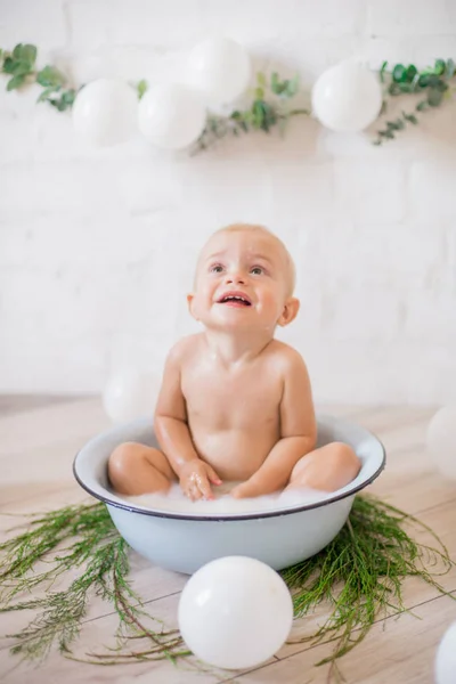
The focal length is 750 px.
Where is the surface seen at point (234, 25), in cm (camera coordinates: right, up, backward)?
(1, 72, -169)

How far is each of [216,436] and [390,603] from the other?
0.35m

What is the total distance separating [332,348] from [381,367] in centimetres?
13

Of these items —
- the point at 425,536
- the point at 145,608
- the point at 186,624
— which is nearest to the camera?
the point at 186,624

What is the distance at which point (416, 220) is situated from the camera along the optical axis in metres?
1.76

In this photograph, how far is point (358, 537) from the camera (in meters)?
1.10

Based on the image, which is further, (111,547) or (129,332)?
(129,332)

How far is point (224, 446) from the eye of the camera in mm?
1132

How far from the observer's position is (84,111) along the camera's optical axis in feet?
5.17

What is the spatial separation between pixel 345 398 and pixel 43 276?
82 centimetres

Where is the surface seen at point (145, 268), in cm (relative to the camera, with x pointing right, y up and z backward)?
(-20, 18, -185)

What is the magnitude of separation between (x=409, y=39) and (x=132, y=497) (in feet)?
3.92

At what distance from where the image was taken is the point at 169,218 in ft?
5.95

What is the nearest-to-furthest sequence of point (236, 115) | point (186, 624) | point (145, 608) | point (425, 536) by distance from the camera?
point (186, 624) → point (145, 608) → point (425, 536) → point (236, 115)

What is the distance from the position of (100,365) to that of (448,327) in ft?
2.88

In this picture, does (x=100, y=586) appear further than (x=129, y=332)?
No

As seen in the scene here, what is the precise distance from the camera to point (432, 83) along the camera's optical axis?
5.42ft

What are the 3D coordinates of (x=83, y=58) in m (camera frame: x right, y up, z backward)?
(-0.33, 0.66, -1.73)

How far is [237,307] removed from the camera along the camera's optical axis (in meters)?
1.09

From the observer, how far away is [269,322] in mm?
1111

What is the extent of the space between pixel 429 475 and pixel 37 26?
132 cm

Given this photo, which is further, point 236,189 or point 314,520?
point 236,189

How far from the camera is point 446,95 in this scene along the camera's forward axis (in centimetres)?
167
